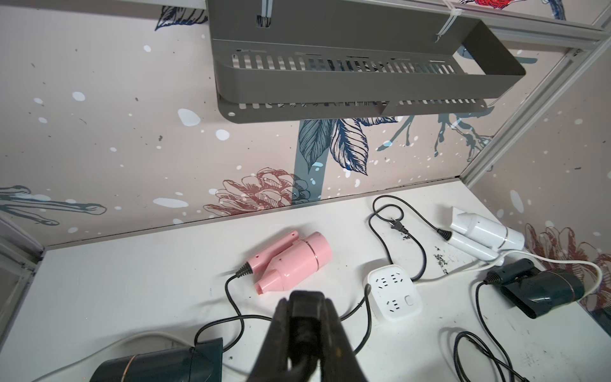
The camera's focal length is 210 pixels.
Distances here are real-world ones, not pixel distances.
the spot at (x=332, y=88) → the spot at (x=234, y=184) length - 34.2 cm
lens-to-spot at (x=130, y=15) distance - 25.9 cm
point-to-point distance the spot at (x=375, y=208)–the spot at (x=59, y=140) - 65.0 cm
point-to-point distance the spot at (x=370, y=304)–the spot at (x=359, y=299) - 2.4 cm
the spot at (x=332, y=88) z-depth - 22.5 cm
